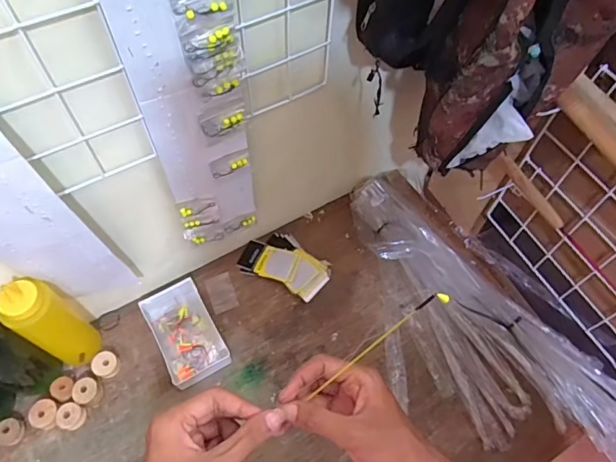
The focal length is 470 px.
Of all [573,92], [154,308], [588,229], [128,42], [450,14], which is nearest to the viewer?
[128,42]

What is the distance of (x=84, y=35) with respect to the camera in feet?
1.222

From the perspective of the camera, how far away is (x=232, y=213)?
2.065 ft

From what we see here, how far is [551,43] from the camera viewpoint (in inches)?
16.68

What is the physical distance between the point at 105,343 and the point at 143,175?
0.297 meters

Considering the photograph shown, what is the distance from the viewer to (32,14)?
0.338 meters

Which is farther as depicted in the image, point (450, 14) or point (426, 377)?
point (426, 377)

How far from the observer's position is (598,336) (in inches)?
27.11

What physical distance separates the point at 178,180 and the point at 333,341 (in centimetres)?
32.9

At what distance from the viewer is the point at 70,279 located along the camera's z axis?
1.896ft

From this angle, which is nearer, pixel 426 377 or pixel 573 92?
pixel 573 92

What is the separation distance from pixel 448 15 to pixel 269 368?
19.67 inches

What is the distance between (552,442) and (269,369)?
0.391m

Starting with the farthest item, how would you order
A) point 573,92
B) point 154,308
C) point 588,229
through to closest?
1. point 154,308
2. point 588,229
3. point 573,92

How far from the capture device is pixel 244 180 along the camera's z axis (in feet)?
1.923

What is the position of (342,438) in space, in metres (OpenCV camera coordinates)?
(0.027, 0.159, 0.358)

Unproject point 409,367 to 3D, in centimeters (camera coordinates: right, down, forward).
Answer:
(14.4, 19.4, 66.1)

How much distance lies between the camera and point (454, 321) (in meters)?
0.684

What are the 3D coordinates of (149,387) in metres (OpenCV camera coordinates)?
(-0.224, 0.220, 0.658)

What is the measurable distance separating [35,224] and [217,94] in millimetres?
217

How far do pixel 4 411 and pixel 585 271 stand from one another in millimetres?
815

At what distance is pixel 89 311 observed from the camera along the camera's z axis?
0.682 m

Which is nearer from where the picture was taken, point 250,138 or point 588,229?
point 250,138
